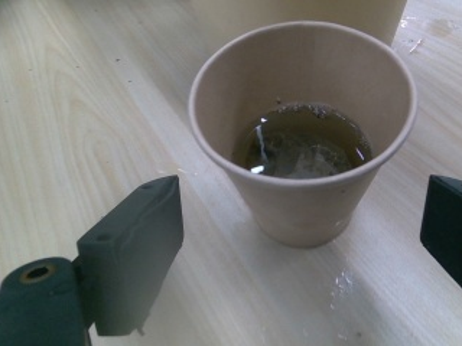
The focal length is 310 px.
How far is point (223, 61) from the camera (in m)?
0.117
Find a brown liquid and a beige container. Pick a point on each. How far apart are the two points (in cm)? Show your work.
Brown liquid: at (302, 143), depth ≈ 14.1 cm
Beige container: at (298, 61), depth ≈ 13.2 cm
Gap across the image ≈ 3.4 cm
Depth gap = 14.1 − 13.2 = 0.9 cm
Distance = √(gap across the image² + depth gap²) = √(3.4² + 0.9²) = 3.5 cm
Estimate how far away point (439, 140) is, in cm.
18.4
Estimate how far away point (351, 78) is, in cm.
12.8
